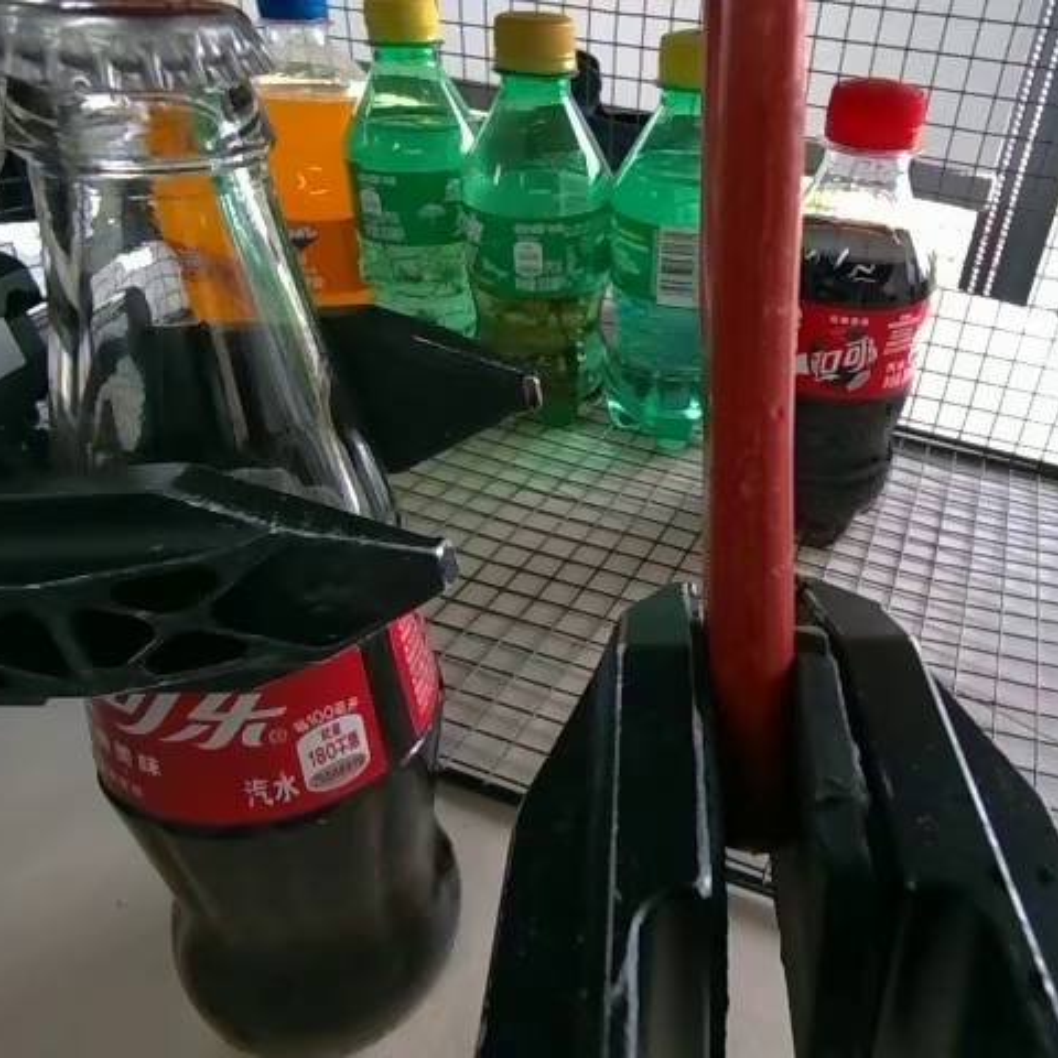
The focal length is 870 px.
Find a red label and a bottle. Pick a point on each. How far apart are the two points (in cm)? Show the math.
Red label: at (856, 351), depth ~ 27.6 cm
Bottle: at (536, 181), depth ~ 32.7 cm
Difference in the image plane ~ 13.2 cm
Depth difference = 32.7 - 27.6 = 5.1 cm
Distance = sqrt(difference in the image plane**2 + depth difference**2) = sqrt(13.2**2 + 5.1**2) = 14.2 cm
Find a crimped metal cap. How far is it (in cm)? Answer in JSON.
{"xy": [91, 45], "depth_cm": 10.3}
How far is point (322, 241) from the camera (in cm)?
38.7
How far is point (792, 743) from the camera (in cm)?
7.0
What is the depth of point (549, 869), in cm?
6.0
